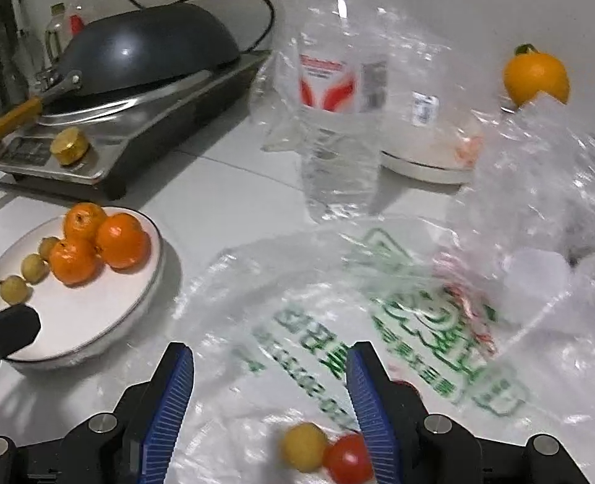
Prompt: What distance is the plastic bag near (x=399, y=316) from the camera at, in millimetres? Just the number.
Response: 260

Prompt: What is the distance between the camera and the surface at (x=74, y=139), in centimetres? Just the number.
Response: 31.5

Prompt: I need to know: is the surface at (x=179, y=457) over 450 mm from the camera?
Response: no

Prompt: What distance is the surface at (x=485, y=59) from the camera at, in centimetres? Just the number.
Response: 49.0

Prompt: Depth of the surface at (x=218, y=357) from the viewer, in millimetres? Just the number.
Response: 225

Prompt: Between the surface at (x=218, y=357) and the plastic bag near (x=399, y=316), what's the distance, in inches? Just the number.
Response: 5.0

